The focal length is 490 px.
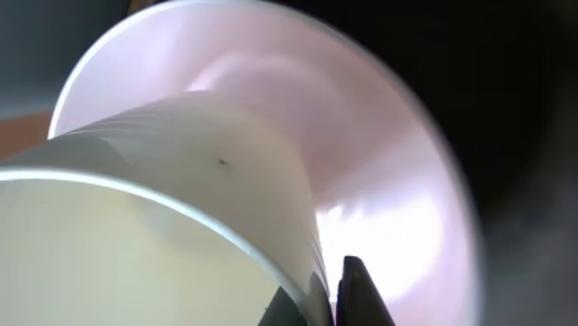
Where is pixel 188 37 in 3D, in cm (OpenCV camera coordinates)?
(-3.0, -3.8, 14.6)

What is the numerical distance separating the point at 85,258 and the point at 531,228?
119mm

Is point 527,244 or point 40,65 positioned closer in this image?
point 527,244

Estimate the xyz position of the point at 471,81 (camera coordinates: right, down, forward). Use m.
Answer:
(0.051, -0.023, 0.132)

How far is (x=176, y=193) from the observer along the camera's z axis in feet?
0.237

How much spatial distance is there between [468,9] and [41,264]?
0.401ft

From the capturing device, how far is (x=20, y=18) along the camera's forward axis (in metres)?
0.144

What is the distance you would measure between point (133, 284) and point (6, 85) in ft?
0.253

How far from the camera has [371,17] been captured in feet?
0.453

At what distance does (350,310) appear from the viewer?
0.073 metres

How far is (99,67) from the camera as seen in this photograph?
0.491 ft

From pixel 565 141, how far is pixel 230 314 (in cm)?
9.9

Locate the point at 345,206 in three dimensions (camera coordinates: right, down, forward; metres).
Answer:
(0.018, 0.014, 0.155)

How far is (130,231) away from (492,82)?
103 mm

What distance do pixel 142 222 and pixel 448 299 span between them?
9.2cm

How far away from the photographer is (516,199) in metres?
0.137

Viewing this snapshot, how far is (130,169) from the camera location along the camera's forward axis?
0.075 meters

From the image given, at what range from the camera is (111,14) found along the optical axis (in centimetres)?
17.0

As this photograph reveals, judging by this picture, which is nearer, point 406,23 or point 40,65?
point 406,23

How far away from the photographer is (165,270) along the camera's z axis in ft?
0.432
